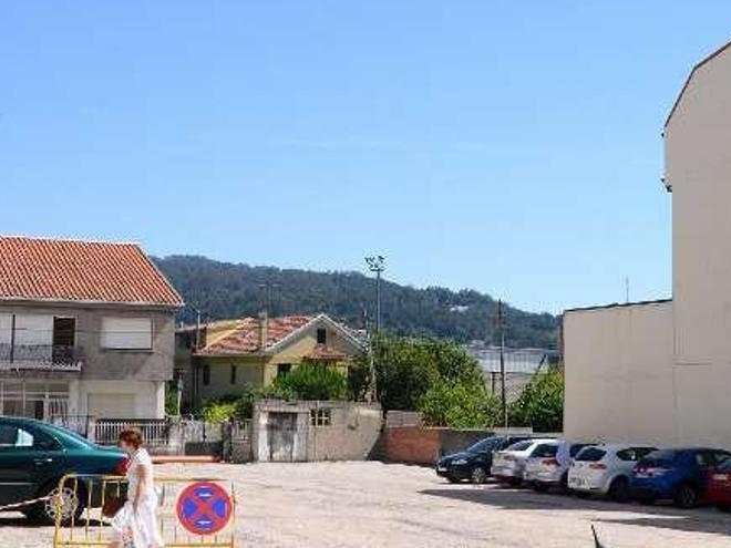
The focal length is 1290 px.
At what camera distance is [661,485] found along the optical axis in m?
28.5

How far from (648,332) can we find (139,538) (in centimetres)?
2629

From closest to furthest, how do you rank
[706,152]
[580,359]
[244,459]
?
[706,152] → [580,359] → [244,459]

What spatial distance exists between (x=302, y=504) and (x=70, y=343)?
34.6m

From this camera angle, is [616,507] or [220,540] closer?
[220,540]

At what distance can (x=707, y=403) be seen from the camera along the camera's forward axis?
34120 mm

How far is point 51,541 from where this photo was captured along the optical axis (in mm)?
16640

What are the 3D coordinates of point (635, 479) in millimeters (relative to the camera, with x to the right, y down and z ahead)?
(6090, 4652, 29153)

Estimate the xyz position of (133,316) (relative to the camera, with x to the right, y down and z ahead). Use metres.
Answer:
(-10.64, 1.93, 59.43)

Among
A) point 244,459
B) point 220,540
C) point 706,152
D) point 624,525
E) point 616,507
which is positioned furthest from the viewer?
point 244,459

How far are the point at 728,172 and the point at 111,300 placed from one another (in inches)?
1292

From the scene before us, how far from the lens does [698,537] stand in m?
20.4

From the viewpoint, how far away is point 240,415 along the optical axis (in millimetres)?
63009

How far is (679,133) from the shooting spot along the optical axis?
3612 centimetres

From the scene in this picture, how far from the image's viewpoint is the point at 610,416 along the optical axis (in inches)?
1538

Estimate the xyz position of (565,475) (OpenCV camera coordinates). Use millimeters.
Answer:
(4973, 5015, 32134)

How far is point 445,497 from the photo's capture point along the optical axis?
97.4 ft

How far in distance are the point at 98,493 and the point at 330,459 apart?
34614 millimetres

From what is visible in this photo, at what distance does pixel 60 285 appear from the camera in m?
59.1

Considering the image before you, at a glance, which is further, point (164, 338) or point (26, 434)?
point (164, 338)

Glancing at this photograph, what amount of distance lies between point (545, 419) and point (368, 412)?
745 cm

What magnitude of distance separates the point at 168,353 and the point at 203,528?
46204 millimetres

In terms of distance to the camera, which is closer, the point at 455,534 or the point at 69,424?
the point at 455,534
